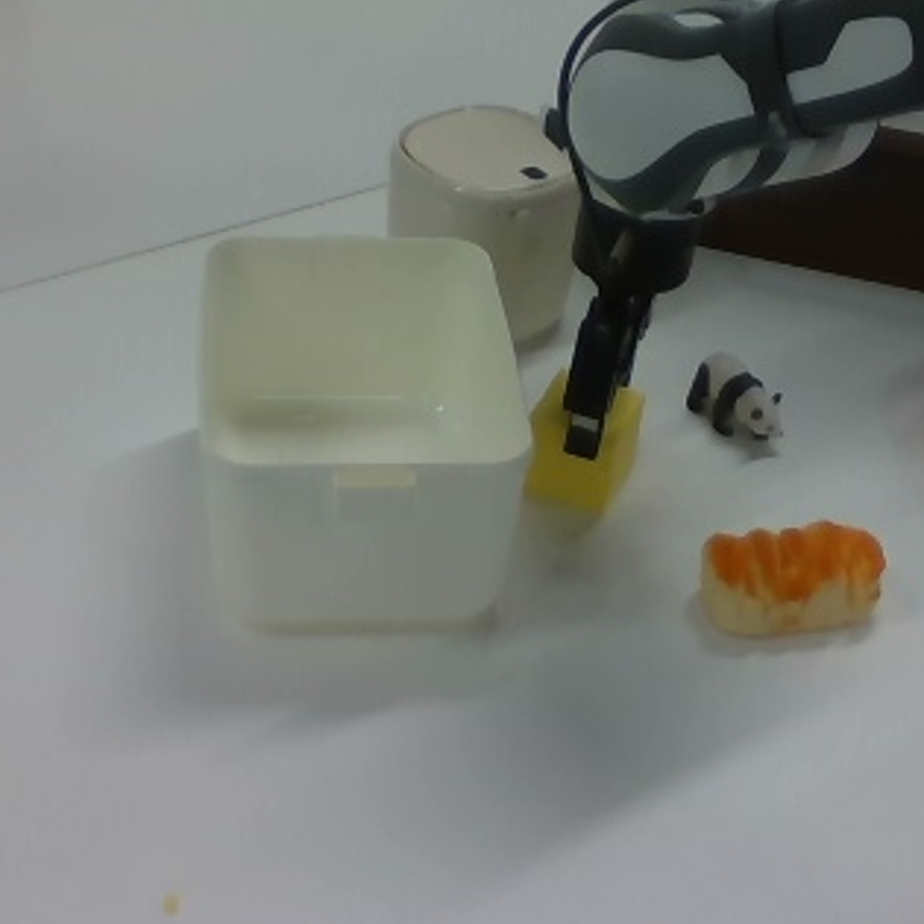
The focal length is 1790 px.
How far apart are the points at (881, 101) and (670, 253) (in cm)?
28.7
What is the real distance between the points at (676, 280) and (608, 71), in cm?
21.9
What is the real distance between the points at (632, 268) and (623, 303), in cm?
2.4
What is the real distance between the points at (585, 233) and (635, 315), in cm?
6.4
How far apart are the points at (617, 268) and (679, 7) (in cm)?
16.8
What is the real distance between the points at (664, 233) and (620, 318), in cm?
6.1
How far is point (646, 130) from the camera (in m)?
0.877
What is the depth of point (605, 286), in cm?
107.3
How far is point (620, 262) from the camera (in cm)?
106.3
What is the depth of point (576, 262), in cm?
108.8
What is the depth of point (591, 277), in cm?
107.8
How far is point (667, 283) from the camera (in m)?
1.074
